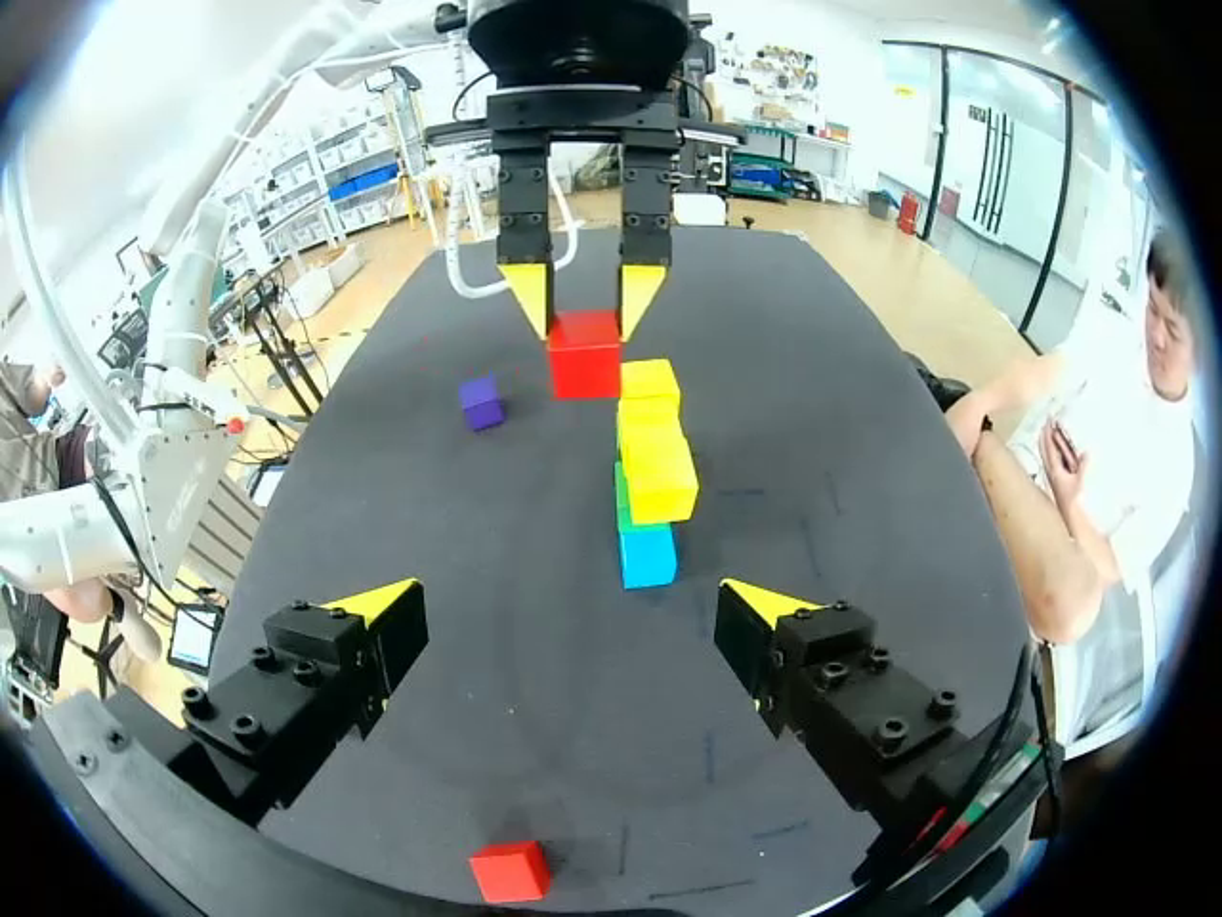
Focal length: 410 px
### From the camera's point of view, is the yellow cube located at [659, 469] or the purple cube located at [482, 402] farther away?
purple cube

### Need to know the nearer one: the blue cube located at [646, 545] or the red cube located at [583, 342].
red cube

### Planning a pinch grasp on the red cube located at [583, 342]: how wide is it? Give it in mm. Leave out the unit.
30

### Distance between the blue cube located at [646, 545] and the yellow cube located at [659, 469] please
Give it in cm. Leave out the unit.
5.8

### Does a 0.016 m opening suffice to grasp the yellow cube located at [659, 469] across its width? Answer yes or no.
No

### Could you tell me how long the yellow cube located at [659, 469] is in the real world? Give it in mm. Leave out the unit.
48

